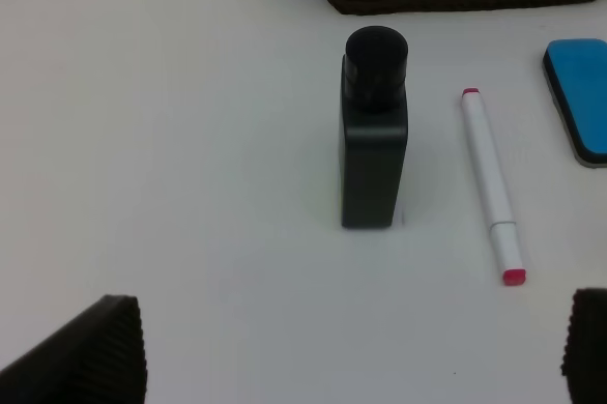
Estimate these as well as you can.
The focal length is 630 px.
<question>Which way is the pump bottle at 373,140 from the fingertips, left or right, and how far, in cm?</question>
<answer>right by 1.7cm</answer>
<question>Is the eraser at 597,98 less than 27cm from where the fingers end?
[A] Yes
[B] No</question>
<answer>[B] No</answer>
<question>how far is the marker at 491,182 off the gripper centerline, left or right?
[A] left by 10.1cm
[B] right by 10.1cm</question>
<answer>[B] right by 10.1cm</answer>
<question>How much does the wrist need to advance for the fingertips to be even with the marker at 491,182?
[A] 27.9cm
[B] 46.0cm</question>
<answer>[A] 27.9cm</answer>
